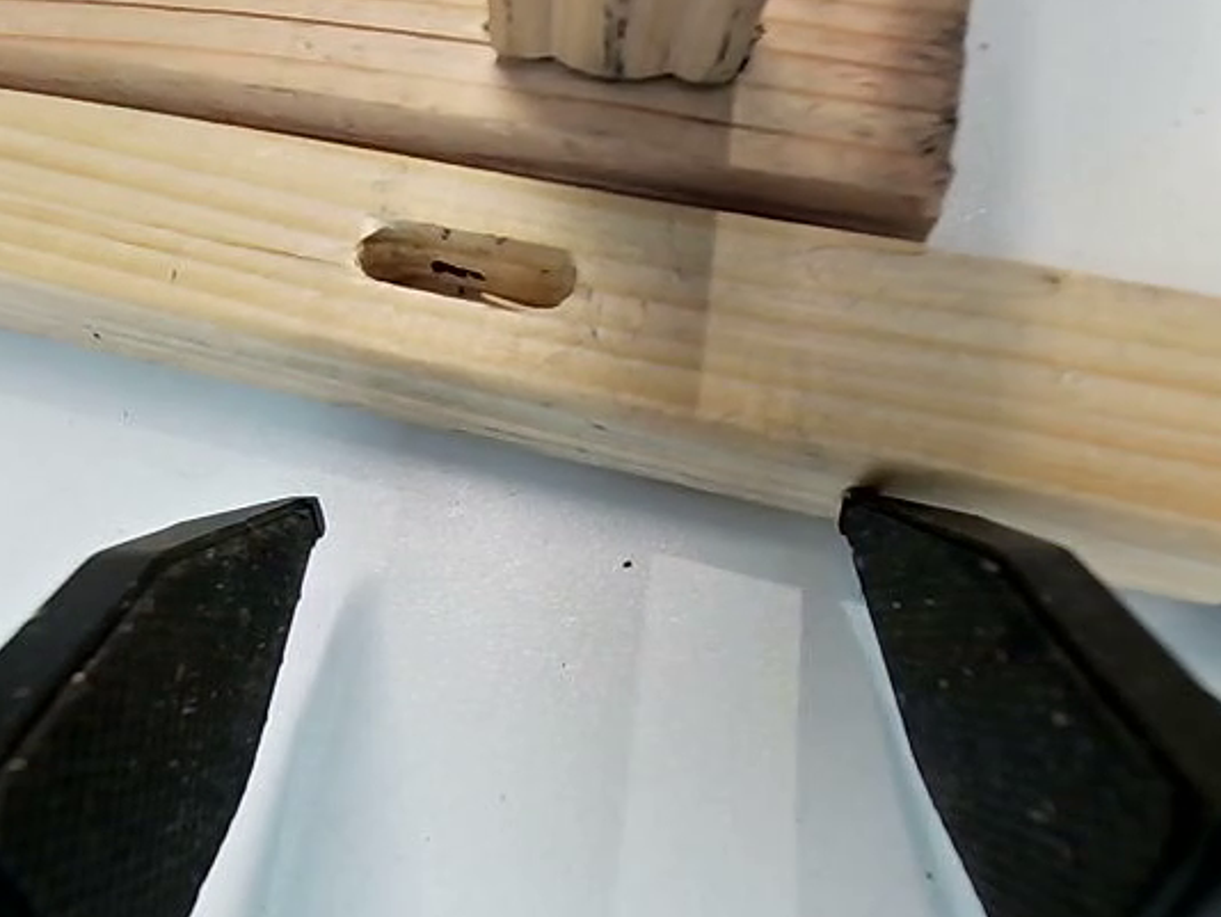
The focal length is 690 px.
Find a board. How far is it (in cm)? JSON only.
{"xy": [771, 362], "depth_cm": 8.7}
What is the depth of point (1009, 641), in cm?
6.3
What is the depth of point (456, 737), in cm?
9.9
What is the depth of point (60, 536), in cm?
11.1
